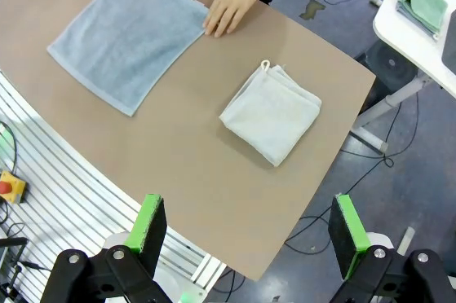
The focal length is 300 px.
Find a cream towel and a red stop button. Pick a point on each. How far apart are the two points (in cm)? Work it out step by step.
Cream towel: pixel (272, 111), depth ≈ 65.2 cm
Red stop button: pixel (6, 186), depth ≈ 60.1 cm
Difference in the image plane ≈ 75.0 cm
Depth difference = 65.2 − 60.1 = 5.1 cm
Distance = √(difference in the image plane² + depth difference²) = √(75.0² + 5.1²) = 75.2 cm
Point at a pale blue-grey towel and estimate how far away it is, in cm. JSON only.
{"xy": [126, 36], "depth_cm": 70.4}
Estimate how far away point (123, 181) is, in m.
0.606
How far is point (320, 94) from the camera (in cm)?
71.5
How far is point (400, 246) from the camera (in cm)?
144.8
